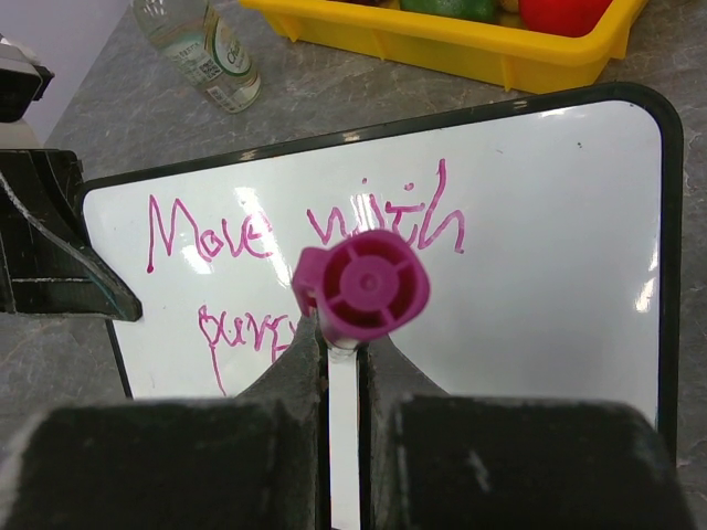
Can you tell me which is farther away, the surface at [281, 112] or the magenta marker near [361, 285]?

surface at [281, 112]

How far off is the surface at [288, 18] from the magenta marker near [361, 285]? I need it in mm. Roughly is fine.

441

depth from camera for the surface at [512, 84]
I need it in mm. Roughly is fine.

319

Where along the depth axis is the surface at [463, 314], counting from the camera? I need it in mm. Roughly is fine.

177

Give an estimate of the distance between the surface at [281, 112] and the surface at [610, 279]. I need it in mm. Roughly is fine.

364

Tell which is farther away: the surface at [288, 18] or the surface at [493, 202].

surface at [288, 18]

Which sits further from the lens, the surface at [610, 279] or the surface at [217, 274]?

surface at [217, 274]

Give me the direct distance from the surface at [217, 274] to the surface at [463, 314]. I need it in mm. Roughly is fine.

126

